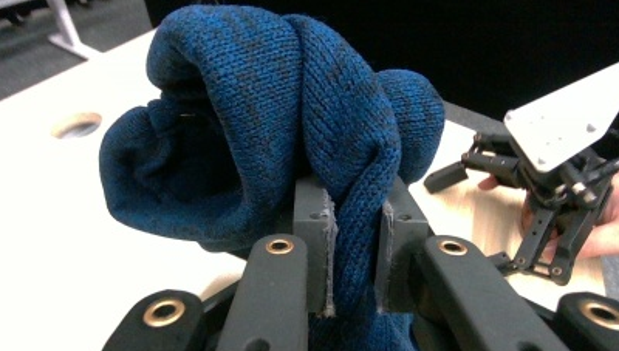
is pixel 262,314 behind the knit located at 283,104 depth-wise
No.
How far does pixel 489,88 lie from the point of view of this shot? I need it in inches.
Roughly 46.0 in.
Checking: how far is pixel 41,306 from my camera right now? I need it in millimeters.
Roughly 229 mm.
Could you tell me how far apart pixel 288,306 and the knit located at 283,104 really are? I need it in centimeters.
Roughly 5.1 cm.
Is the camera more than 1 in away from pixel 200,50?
Yes.
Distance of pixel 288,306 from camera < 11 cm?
Yes.
